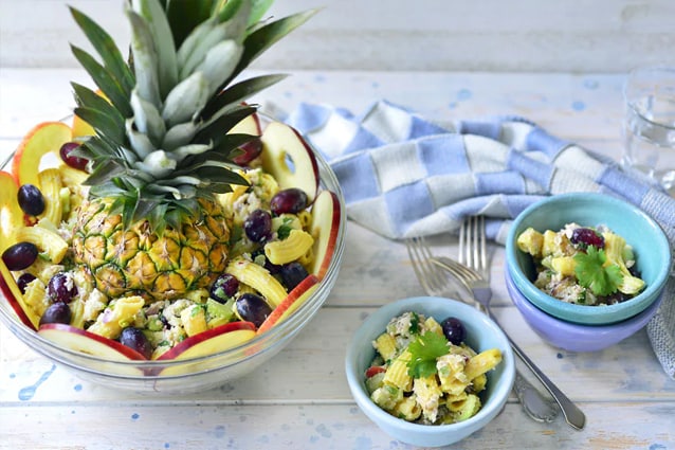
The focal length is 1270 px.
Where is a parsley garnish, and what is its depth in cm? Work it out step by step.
Position in the image: (597, 272)
Opposite edges: (579, 253), (616, 290)
Size in the image = √((616 - 579)² + (290 - 253)²) = 52 px
True size ≈ 3.7 cm
Distance from the camera = focal length × true size / size in the image = 1270 × 3.7 / 52 = 90.4 cm
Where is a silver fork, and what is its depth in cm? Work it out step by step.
Position in the image: (478, 284)
Opposite edges: (459, 231), (576, 428)
Size in the image = √((576 - 459)² + (428 - 231)²) = 229 px
True size ≈ 17.8 cm
Distance from the camera = focal length × true size / size in the image = 1270 × 17.8 / 229 = 98.7 cm
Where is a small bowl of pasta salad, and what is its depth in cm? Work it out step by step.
Position in the image: (429, 371)
Opposite edges: (346, 362), (513, 379)
Size in the image = √((513 - 346)² + (379 - 362)²) = 168 px
True size ≈ 11.4 cm
Distance from the camera = focal length × true size / size in the image = 1270 × 11.4 / 168 = 86.2 cm
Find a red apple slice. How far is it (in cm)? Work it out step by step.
Position in the image: (88, 343)
Opposite edges: (39, 328), (145, 359)
Size in the image = √((145 - 39)² + (359 - 328)²) = 110 px
True size ≈ 7.3 cm
Distance from the camera = focal length × true size / size in the image = 1270 × 7.3 / 110 = 84.3 cm
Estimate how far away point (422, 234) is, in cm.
101.3
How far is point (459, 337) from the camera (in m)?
0.899
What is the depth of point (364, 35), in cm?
116.5
